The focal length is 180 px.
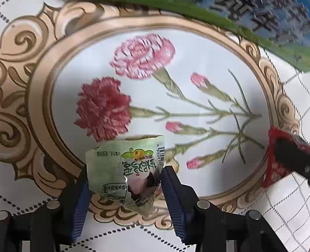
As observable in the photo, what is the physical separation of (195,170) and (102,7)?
0.166 metres

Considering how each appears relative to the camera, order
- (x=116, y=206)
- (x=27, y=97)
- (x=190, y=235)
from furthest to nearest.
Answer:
(x=116, y=206), (x=27, y=97), (x=190, y=235)

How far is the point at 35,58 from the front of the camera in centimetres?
11.4

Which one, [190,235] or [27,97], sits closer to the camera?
[190,235]

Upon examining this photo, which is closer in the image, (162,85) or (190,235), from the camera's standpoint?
(190,235)

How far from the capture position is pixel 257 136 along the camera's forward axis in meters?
0.181

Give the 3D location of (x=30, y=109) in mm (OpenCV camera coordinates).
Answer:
(-96, -12, 116)

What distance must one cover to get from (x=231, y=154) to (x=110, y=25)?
16.4 cm

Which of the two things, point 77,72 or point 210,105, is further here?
point 210,105

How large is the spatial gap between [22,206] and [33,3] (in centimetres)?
18.4

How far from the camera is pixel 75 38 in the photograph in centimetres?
12.3

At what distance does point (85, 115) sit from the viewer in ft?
0.420

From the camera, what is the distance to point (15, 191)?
11.2 centimetres

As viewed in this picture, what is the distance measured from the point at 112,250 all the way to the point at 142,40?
0.630ft

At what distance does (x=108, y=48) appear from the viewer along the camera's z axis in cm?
13.0

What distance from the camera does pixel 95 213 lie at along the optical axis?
0.135 metres

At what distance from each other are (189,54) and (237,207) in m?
0.172

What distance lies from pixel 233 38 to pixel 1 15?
0.237 metres

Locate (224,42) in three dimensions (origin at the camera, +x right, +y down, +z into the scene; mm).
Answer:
(75, -85, 164)

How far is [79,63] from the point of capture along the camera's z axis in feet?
0.409

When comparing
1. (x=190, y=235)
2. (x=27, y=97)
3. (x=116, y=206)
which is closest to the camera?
(x=190, y=235)

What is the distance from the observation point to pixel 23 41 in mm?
109

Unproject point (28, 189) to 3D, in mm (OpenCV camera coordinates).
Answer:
(-103, 55, 117)
